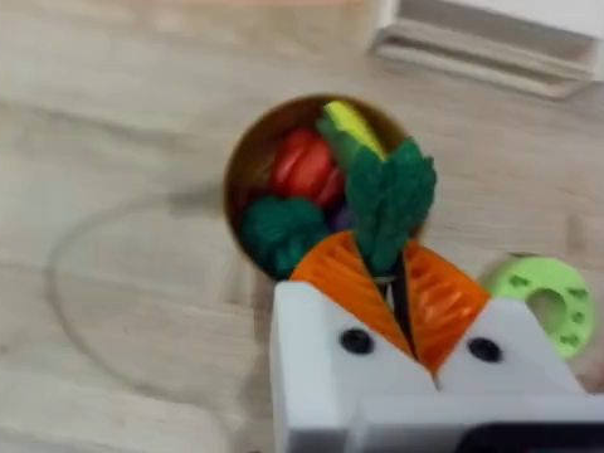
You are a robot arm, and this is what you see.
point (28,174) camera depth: 371 mm
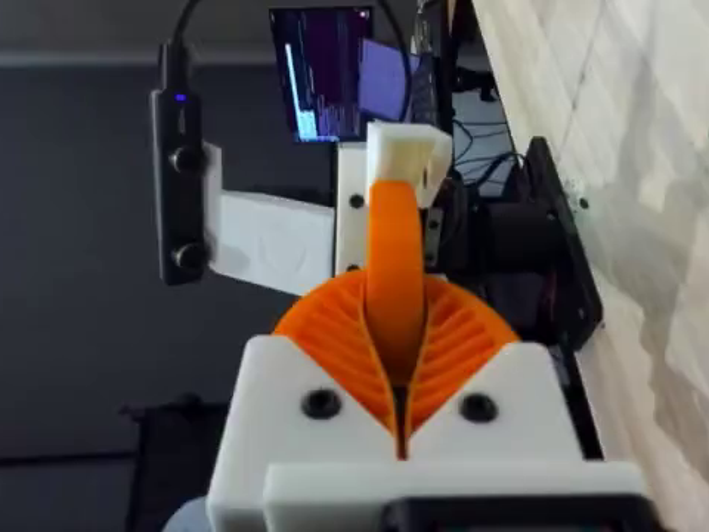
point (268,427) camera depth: 133 mm
